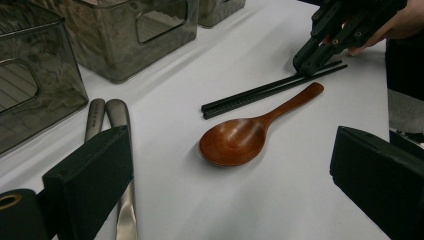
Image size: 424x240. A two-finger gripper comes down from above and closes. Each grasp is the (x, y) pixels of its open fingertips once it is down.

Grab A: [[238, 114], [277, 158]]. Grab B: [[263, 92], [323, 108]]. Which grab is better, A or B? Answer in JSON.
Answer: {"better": "A", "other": "slips"}

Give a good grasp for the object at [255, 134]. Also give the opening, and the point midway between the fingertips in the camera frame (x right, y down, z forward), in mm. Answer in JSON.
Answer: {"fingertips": [[261, 107], [286, 129]], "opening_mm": 34, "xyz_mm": [60, -2, 215]}

